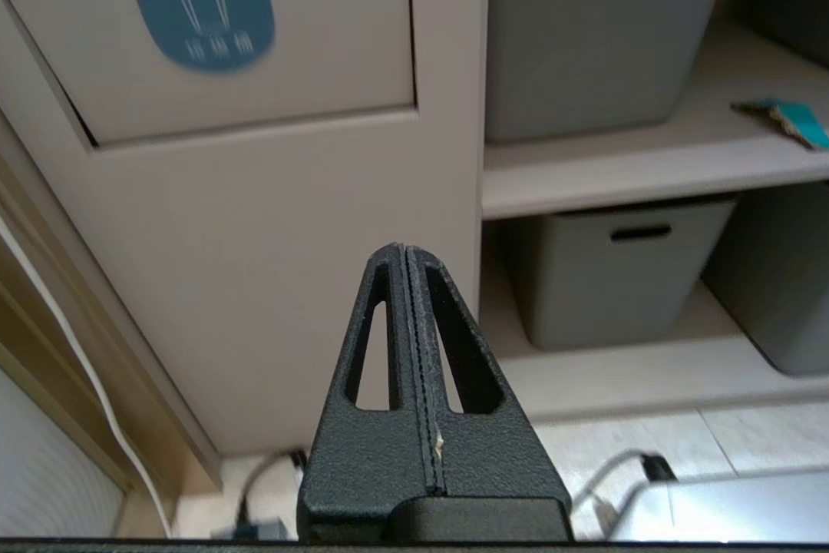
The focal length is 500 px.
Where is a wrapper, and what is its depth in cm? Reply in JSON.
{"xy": [786, 122], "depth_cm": 53.0}
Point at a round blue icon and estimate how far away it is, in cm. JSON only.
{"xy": [206, 30], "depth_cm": 38.2}
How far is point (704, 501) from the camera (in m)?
0.455
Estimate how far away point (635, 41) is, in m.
0.505
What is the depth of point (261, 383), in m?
0.677
